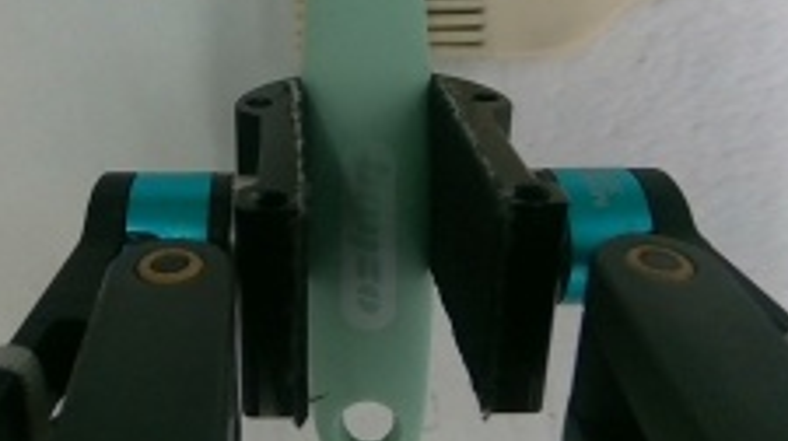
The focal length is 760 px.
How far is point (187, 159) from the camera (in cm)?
12.2
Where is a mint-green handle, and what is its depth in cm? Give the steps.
Position in the image: (365, 54)
Edge pixels: (306, 90), (425, 90)
Apparent span = 425 - 306 = 119 px
Actual span ≈ 1.5 cm
Distance = focal length · actual span / apparent span = 760 · 1.5 / 119 = 9.6 cm
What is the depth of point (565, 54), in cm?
11.3
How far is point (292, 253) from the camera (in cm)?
7.2
